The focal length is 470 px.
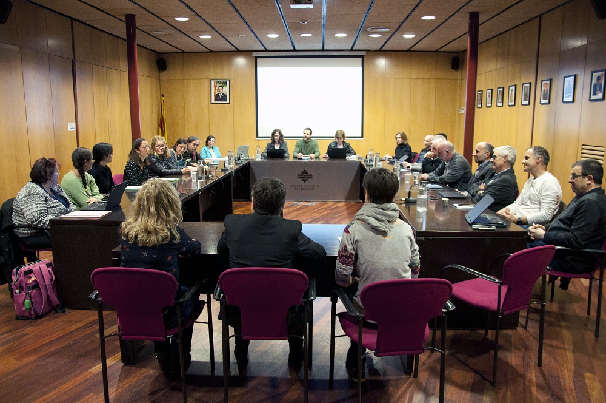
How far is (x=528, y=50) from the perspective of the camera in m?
7.23

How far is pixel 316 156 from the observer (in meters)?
8.52

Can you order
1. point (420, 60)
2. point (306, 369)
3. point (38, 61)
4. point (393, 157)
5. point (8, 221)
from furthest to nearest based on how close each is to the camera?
point (420, 60)
point (393, 157)
point (38, 61)
point (8, 221)
point (306, 369)

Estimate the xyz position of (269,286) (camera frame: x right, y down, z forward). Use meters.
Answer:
(-0.15, 0.37, 2.08)

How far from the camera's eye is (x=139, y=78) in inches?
383

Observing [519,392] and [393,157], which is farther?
[393,157]

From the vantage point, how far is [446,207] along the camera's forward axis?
3.76 meters

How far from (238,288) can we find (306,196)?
5.91 metres

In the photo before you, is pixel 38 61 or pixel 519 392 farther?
pixel 38 61

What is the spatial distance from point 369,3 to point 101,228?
4.57 m

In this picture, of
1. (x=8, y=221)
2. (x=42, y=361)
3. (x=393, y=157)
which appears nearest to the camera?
(x=42, y=361)

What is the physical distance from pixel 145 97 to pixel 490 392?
930cm

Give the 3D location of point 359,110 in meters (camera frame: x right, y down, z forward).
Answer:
(1.28, -2.08, 10.77)

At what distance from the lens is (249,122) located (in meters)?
10.9

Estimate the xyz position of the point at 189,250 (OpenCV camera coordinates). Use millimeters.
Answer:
(-599, 260, 2494)

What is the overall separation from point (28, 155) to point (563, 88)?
7.06 metres

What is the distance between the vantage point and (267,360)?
111 inches

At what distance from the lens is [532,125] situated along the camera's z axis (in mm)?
7078

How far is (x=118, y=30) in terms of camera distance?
802 cm

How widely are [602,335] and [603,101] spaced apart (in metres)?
3.15

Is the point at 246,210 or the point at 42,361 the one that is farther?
the point at 246,210

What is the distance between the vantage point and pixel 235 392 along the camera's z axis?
8.18 feet

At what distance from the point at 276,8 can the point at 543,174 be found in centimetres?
419
